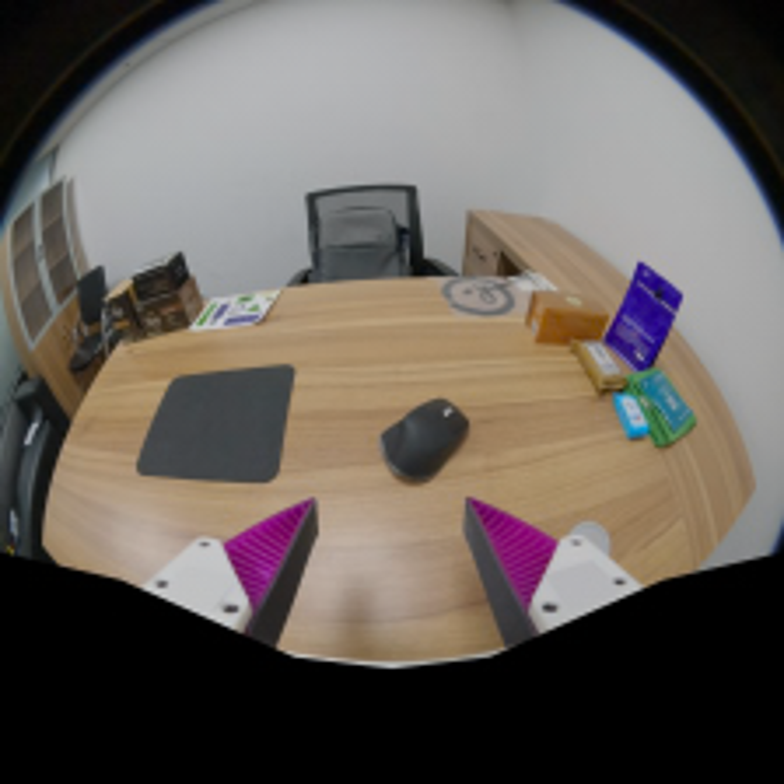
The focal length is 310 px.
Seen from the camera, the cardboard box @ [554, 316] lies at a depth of 18.5 inches.
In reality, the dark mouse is 2.9 inches wide.
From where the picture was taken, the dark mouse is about 13.0 inches away.
